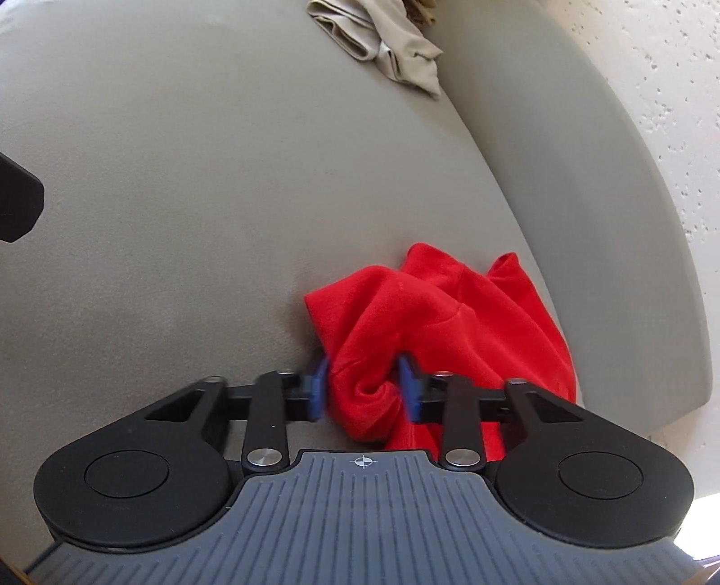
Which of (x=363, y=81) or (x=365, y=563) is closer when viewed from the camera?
(x=365, y=563)

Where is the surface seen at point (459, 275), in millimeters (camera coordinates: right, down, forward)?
(62, -6, 225)

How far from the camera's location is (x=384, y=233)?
224mm

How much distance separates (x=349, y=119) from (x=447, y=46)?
1.241ft

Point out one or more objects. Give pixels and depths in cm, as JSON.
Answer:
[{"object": "backrest", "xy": [585, 202], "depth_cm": 39.3}, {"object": "grey sofa seat", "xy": [202, 179], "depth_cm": 14.3}, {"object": "red garment", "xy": [431, 315], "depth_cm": 14.6}]

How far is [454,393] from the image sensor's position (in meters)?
0.085

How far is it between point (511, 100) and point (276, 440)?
536 millimetres

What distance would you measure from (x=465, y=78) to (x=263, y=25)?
35.6 cm

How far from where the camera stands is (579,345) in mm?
402

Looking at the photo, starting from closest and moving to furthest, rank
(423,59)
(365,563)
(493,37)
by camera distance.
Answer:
(365,563), (423,59), (493,37)

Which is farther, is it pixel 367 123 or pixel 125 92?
pixel 367 123

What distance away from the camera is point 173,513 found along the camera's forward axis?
0.123ft

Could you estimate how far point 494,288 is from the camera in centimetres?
23.3

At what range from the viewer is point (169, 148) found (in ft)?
0.439

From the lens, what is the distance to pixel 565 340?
1.338 ft

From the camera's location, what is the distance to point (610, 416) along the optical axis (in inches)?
14.90

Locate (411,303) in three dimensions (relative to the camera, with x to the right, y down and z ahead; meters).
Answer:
(0.018, 0.008, 0.141)

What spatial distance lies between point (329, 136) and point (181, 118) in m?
0.107
